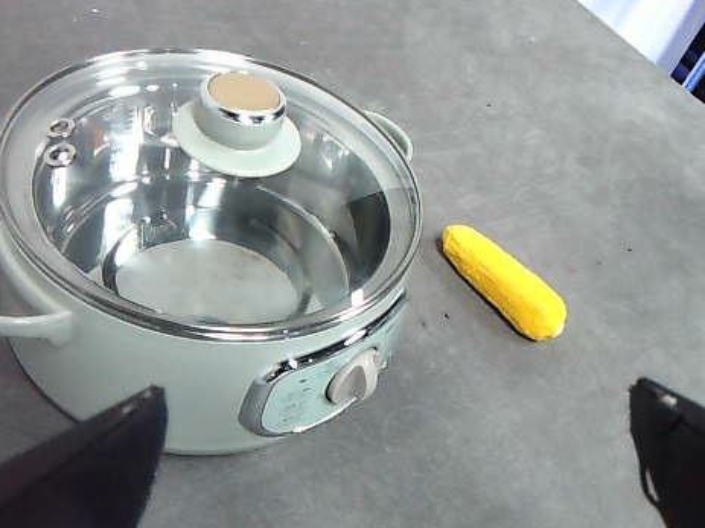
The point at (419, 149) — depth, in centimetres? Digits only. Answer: 72.5
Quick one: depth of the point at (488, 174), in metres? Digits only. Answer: 0.723
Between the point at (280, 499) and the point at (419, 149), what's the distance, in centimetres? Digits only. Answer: 41.2
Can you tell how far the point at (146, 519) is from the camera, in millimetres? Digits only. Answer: 409
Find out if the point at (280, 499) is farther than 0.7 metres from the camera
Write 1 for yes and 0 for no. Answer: 0
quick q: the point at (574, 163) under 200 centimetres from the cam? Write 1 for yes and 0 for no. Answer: 1
